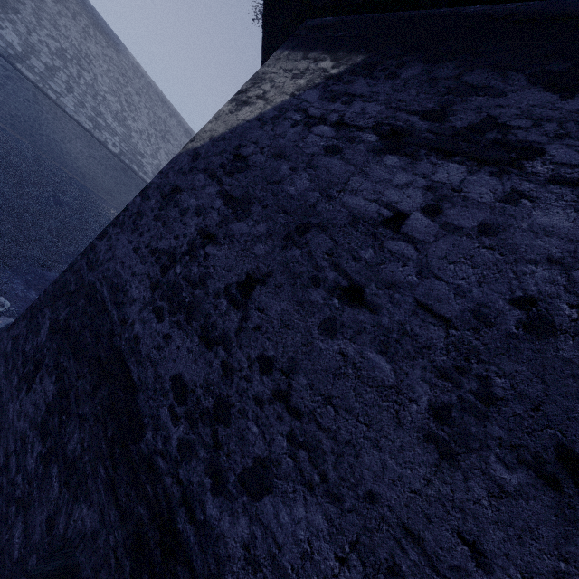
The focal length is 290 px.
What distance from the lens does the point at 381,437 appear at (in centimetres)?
164

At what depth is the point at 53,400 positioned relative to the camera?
3.16 metres

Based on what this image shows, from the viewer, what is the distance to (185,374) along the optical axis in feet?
8.10

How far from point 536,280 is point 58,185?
17639 mm

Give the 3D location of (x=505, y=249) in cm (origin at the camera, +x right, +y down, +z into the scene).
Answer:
(130, -24, 175)

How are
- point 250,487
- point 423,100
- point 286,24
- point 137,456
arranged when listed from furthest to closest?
point 286,24 > point 423,100 > point 137,456 > point 250,487

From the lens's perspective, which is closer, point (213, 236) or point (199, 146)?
point (213, 236)

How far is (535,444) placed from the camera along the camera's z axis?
1354 millimetres

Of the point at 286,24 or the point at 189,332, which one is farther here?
the point at 286,24

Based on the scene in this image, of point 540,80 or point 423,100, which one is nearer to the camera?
point 540,80

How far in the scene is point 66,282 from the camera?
4.24 m

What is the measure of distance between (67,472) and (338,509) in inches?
100

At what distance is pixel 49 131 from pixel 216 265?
2188 cm

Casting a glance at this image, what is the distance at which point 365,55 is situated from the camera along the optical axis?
3367 millimetres

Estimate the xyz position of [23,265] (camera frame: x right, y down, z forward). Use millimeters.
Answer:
(-6245, -564, 6809)

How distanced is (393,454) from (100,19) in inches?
1208

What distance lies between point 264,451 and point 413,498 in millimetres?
906

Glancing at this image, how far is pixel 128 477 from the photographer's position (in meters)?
2.30

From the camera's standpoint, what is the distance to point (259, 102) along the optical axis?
404 centimetres

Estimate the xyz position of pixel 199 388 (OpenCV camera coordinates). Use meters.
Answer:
(-0.73, 0.80, 2.35)

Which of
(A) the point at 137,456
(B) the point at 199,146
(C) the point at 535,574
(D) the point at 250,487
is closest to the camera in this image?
(C) the point at 535,574

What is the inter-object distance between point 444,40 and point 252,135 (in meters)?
2.23

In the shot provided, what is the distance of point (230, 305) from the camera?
2564 millimetres
